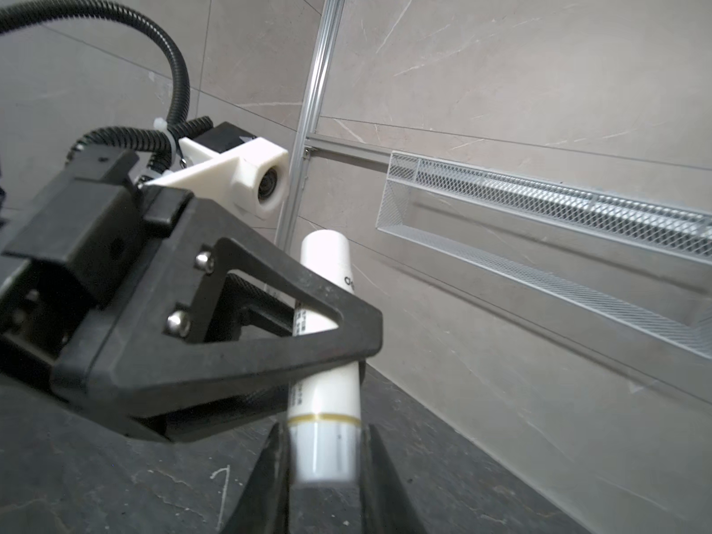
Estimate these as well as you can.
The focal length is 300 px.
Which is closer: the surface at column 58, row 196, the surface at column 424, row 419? the surface at column 58, row 196
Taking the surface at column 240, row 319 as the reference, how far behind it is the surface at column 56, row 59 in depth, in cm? 27.5 centimeters
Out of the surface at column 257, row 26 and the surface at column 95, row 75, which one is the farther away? the surface at column 257, row 26
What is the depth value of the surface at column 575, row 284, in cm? 49.8 centimeters
